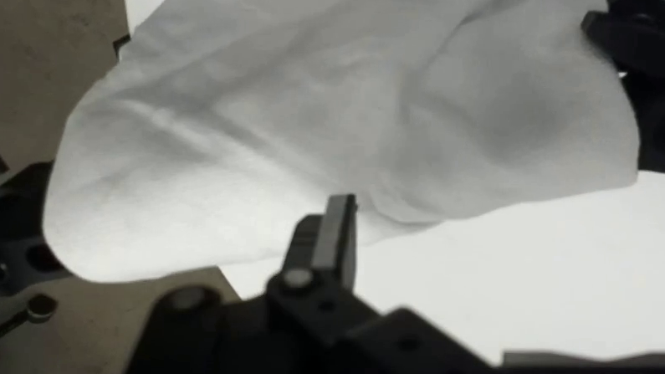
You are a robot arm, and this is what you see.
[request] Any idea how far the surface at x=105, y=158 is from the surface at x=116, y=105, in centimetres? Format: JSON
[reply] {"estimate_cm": 2.7}
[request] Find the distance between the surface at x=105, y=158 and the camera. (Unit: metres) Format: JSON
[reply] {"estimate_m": 0.216}
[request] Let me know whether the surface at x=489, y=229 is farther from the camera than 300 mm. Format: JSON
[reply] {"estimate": true}
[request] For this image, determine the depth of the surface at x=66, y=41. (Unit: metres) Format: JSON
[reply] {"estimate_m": 1.308}
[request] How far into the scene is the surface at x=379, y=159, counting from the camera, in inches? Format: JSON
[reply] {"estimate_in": 6.8}
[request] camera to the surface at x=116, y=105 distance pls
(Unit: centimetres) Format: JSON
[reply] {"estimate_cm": 23.4}
